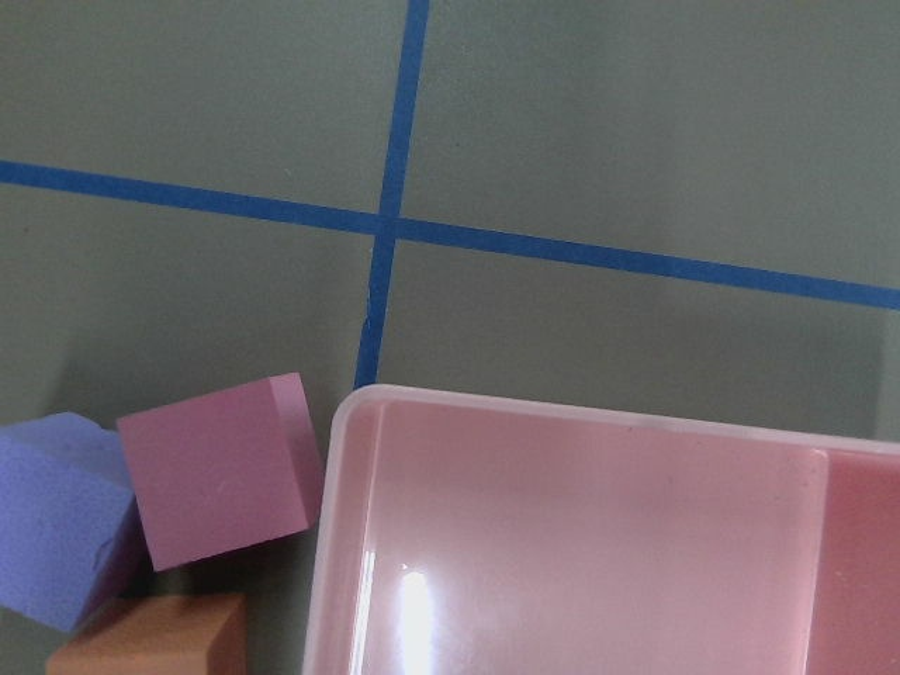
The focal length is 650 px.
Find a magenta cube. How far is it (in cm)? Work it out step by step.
Position in the image: (222, 463)
Opposite edges: (137, 494), (315, 447)
Apparent size = √((315 - 137)² + (494 - 447)²) = 184 px
True size ≈ 7.2 cm
Distance from the camera = focal length × true size / apparent size = 650 × 7.2 / 184 = 25.4 cm
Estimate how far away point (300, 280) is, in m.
0.307
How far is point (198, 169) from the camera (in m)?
0.304
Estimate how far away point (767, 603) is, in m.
0.316
